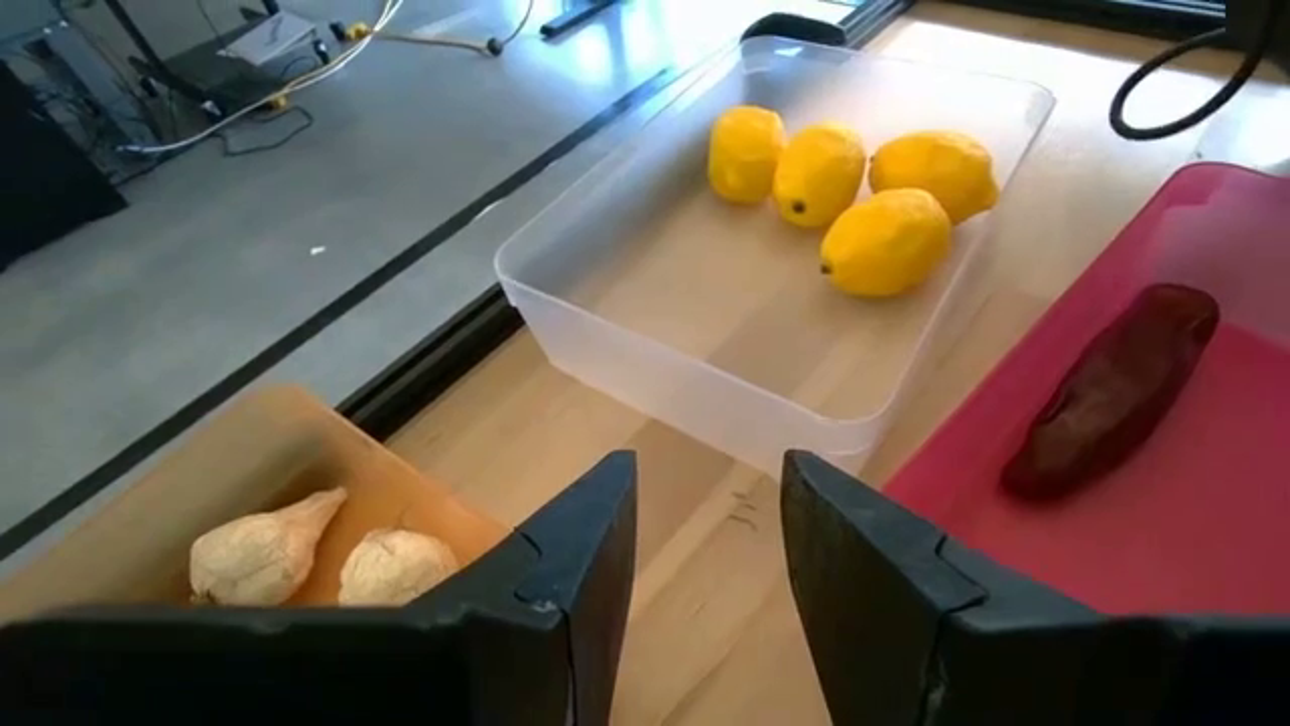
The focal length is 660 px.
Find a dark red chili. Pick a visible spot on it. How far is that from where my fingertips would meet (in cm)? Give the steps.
Where the fingertips would meet: at (711, 482), depth: about 11.0 cm
Dark red chili: at (1109, 390), depth: about 25.7 cm
Ahead = object depth - fingertip depth = 25.7 - 11.0 = 14.7 cm
Right of the fingertips: about 17.2 cm
Down from the fingertips: about -1.0 cm
Distance = sqrt(ahead^2 + right^2 + down^2) = sqrt(14.7^2 + 17.2^2 + (-1.0)^2) = 22.6 cm
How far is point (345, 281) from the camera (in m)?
1.778
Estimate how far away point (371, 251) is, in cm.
185.0
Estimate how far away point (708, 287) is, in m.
0.364
